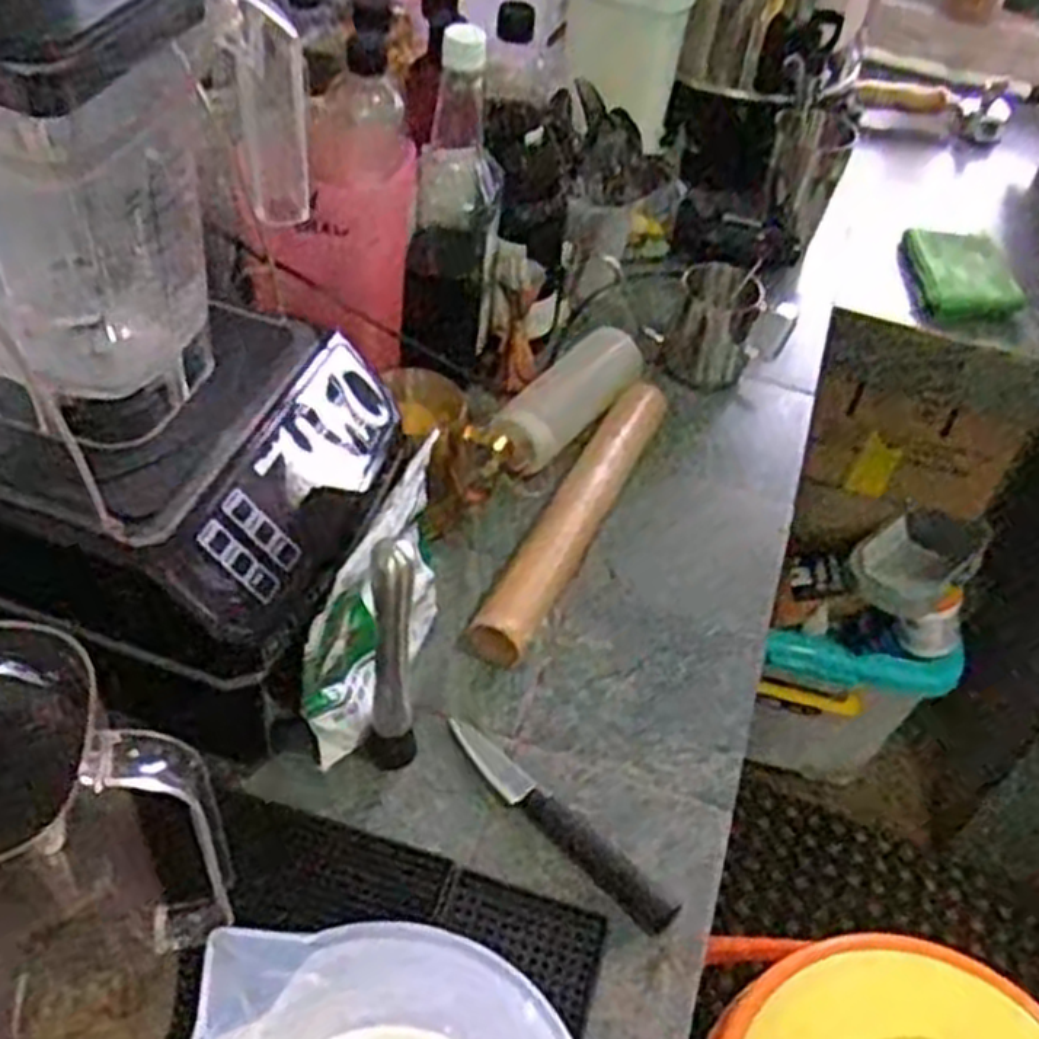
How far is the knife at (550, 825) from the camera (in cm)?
68.9
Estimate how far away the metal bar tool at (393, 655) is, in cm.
63.0
